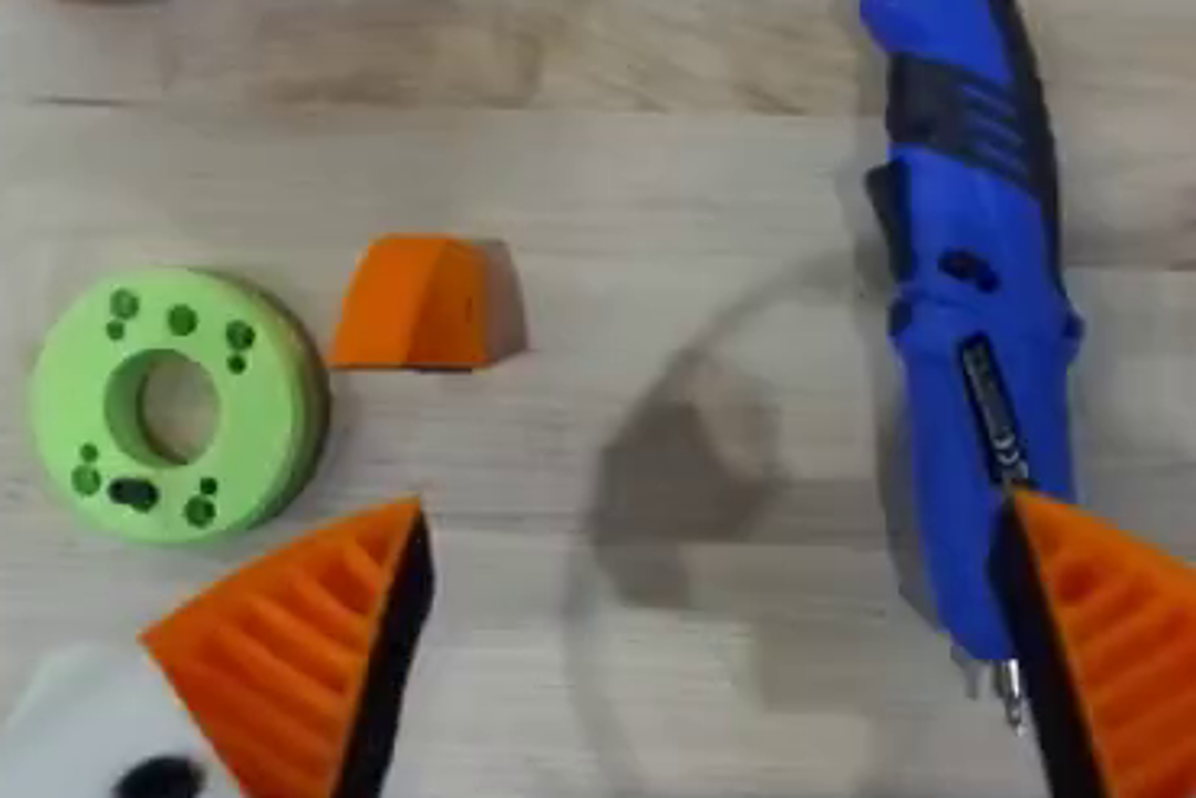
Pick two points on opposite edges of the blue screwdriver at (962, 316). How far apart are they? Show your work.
Real size ≈ 5.2 cm
Opposite edges: (890, 327), (1072, 300)
Apparent size = √((1072 − 890)² + (327 − 300)²) = 184 px
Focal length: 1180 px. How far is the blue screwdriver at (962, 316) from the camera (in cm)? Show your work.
Distance = focal length × real size / apparent size = 1180 × 5.2 / 184 = 33.3 cm
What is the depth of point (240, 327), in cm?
37.1
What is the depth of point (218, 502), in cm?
37.5
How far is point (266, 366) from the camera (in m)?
0.369
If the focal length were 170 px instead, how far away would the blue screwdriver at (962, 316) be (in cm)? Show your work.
Distance = focal length × real size / apparent size = 170 × 5.2 / 184 = 4.8 cm
